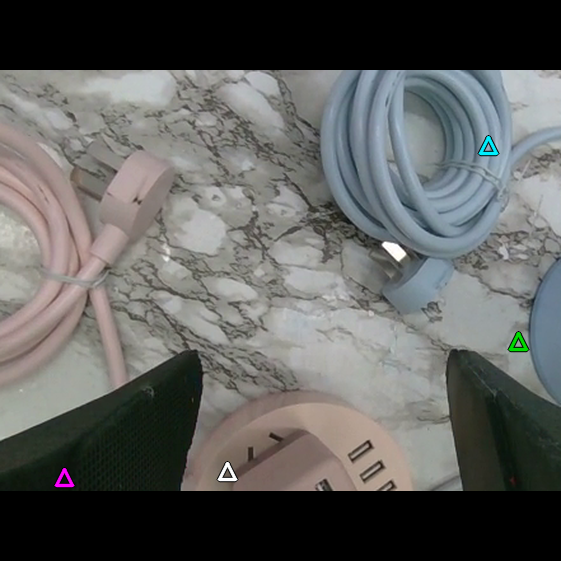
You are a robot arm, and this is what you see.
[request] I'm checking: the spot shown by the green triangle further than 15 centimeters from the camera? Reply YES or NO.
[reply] YES
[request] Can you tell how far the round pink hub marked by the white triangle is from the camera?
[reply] ~24.4 centimeters
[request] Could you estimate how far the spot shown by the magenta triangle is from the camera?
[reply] ~7.9 centimeters
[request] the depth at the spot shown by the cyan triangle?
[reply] ~26.6 centimeters
